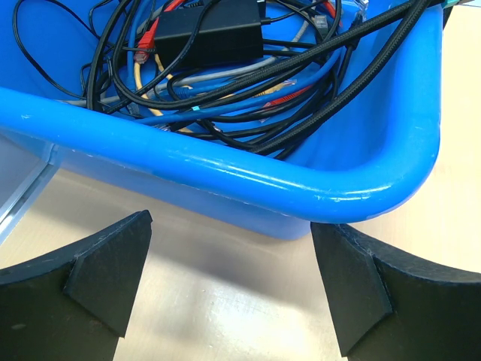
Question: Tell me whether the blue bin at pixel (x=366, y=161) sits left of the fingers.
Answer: No.

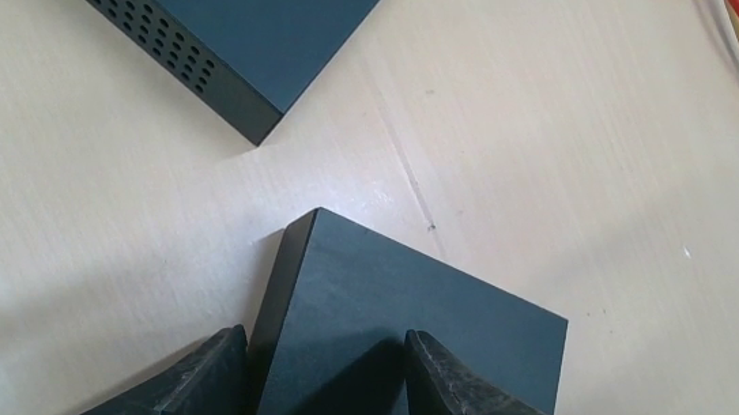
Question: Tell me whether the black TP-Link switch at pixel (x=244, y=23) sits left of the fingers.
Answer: Yes.

